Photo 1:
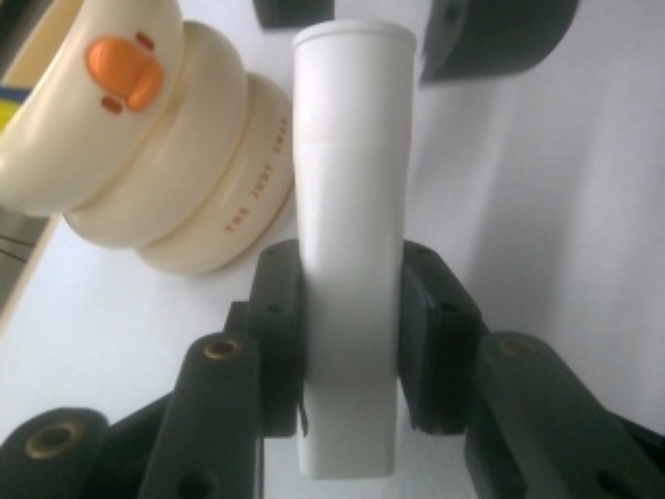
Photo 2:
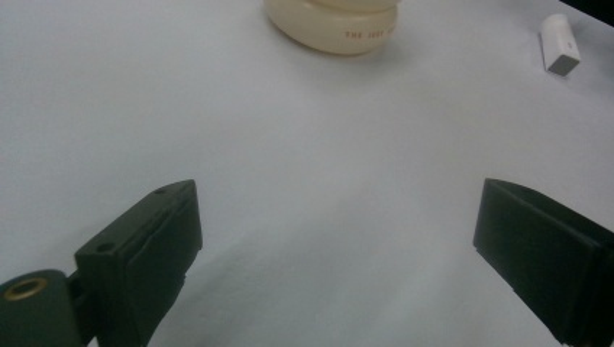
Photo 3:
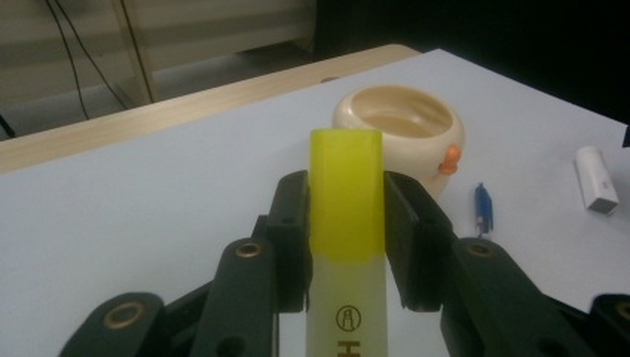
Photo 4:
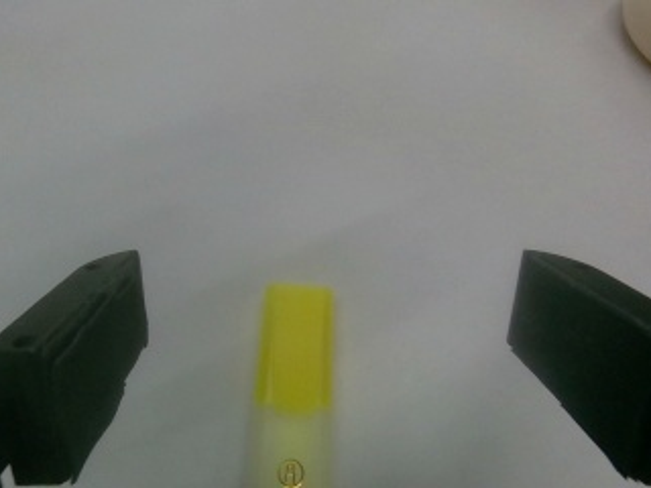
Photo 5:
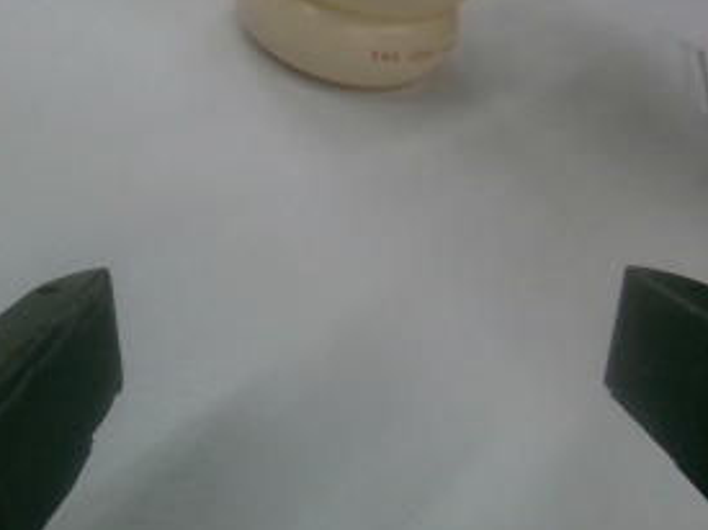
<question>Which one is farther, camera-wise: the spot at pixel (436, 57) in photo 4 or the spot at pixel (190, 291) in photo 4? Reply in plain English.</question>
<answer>The spot at pixel (436, 57) in photo 4 is the farther one.</answer>
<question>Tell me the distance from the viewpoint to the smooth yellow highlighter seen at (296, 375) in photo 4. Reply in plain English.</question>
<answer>It's about 5.8 in away.</answer>
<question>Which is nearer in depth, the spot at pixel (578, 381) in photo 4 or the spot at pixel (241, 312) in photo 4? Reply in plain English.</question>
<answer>Pretty sure it's the spot at pixel (578, 381) in photo 4.</answer>
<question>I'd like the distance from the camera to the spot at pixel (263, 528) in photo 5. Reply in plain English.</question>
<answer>Depth: 4.8 in.</answer>
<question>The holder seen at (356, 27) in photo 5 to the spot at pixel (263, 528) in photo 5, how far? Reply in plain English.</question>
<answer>Looks like 7.1 in.</answer>
